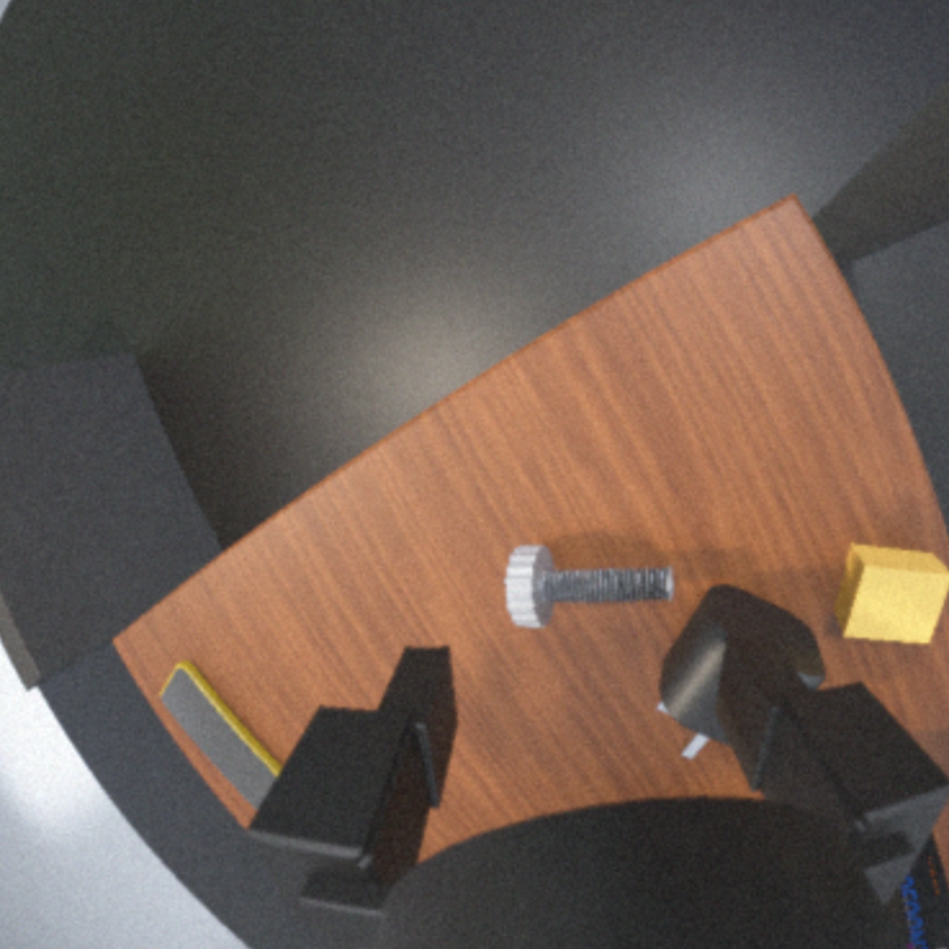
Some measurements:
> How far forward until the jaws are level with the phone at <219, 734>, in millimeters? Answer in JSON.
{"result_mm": 141}
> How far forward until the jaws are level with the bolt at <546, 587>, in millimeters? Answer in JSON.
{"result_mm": 57}
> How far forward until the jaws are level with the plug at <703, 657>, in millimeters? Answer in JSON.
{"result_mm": 23}
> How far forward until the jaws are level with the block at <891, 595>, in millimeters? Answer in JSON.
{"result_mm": 24}
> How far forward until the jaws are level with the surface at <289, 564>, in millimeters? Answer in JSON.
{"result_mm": 113}
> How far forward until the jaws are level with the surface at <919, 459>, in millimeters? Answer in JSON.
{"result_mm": 38}
